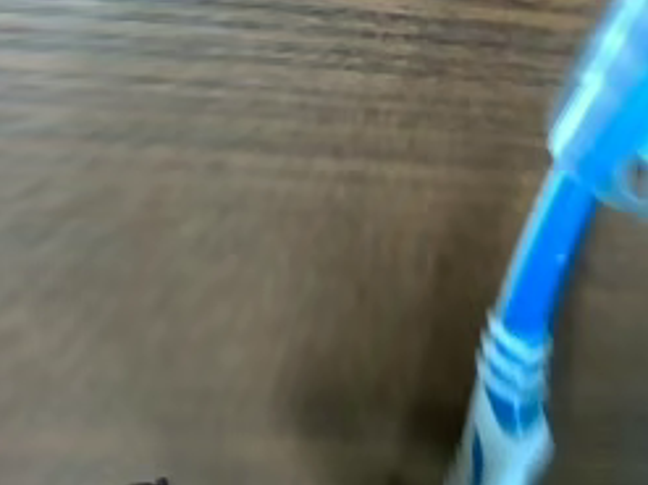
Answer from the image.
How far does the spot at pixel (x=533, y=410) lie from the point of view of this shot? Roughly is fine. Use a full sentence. The spot at pixel (x=533, y=410) is at a depth of 5 inches.
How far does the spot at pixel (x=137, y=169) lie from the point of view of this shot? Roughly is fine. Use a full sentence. The spot at pixel (x=137, y=169) is at a depth of 5 inches.
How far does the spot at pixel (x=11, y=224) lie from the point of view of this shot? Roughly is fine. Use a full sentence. The spot at pixel (x=11, y=224) is at a depth of 5 inches.
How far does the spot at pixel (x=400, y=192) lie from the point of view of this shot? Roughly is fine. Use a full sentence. The spot at pixel (x=400, y=192) is at a depth of 4 inches.
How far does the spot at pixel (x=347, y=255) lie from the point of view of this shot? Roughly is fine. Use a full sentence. The spot at pixel (x=347, y=255) is at a depth of 5 inches.
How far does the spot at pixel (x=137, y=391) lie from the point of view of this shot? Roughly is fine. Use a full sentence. The spot at pixel (x=137, y=391) is at a depth of 5 inches.
